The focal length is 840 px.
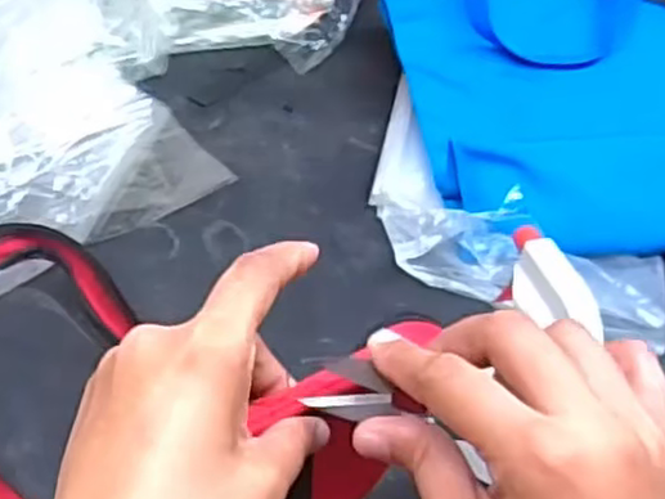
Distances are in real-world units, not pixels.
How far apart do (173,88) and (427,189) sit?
11.13 inches

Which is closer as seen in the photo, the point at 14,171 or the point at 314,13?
the point at 14,171

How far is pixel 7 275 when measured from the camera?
615 millimetres

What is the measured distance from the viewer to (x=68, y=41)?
839 mm

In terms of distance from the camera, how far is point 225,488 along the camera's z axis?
0.250m

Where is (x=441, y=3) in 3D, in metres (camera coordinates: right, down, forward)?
(0.108, -0.253, 0.884)

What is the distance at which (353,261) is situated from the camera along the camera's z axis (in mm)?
704

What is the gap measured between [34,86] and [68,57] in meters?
0.081

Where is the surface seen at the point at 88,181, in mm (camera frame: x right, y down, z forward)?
(-216, -59, 716)

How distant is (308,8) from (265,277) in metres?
0.694

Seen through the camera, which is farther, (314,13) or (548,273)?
(314,13)

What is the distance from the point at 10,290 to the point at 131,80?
0.303m

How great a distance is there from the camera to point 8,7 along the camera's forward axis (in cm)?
76.4

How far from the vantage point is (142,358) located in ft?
0.844

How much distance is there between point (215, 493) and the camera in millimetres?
246

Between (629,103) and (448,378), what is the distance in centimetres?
67.5

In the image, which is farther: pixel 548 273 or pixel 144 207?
pixel 144 207

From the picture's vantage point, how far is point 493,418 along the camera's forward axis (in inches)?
9.78

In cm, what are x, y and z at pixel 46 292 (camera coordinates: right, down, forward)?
(-22.2, 3.4, 62.8)

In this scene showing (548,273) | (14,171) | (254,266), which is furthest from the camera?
(14,171)

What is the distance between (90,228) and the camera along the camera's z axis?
677 mm

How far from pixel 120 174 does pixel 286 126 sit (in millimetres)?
178

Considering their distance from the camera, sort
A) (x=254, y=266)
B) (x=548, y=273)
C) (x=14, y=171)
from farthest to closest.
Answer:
(x=14, y=171) > (x=548, y=273) > (x=254, y=266)
